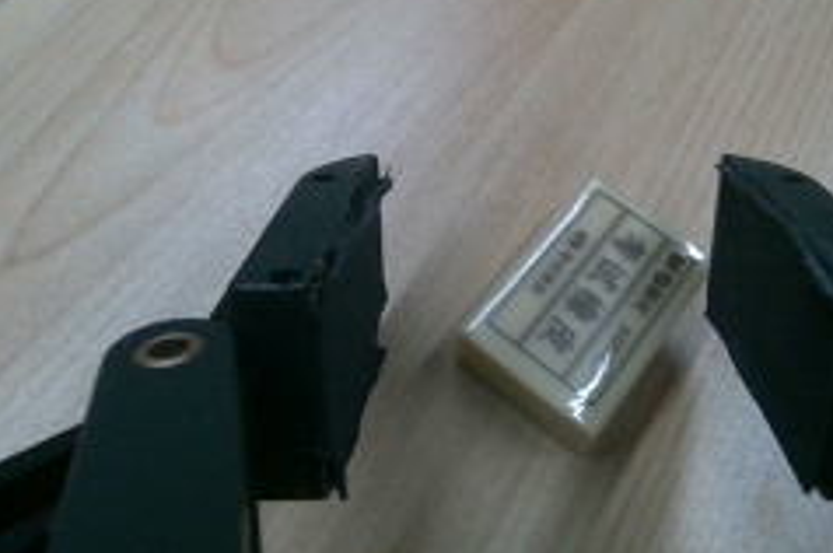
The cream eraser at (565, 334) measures 0.8 inches across.
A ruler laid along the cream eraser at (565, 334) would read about 1.3 inches.
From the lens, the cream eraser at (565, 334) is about 4.1 inches away.
